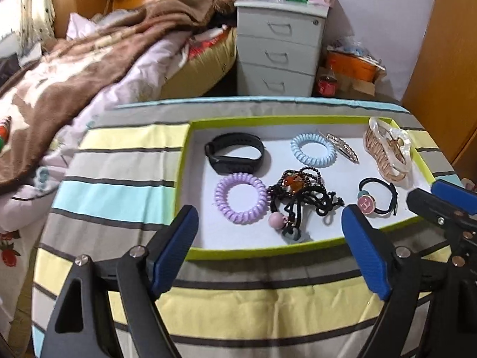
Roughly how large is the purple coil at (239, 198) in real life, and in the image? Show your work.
Actual span ~ 5.0 cm
Endpoints: (219, 210), (264, 185)
Apparent span = sqrt((264 - 219)**2 + (210 - 185)**2) = 51 px
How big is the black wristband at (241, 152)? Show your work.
Actual span ~ 6.8 cm
Endpoints: (205, 154), (264, 152)
Apparent span = sqrt((264 - 205)**2 + (154 - 152)**2) = 59 px
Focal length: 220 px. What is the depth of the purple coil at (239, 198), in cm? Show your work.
Distance from the camera = focal length * actual span / apparent span = 220 * 5.0 / 51 = 21.6 cm
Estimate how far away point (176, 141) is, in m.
0.257
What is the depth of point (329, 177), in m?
0.236
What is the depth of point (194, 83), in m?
0.770
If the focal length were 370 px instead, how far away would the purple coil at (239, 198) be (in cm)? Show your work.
Distance from the camera = focal length * actual span / apparent span = 370 * 5.0 / 51 = 36.3 cm
